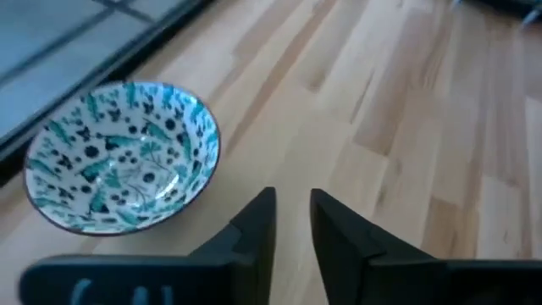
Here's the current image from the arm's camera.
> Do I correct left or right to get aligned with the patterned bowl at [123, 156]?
Left
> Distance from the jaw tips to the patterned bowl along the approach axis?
11.2 cm
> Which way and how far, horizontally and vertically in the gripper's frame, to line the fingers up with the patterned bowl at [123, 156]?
Left: 13.3 cm, then down: 2.1 cm
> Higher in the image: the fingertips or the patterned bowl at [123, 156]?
The patterned bowl at [123, 156]
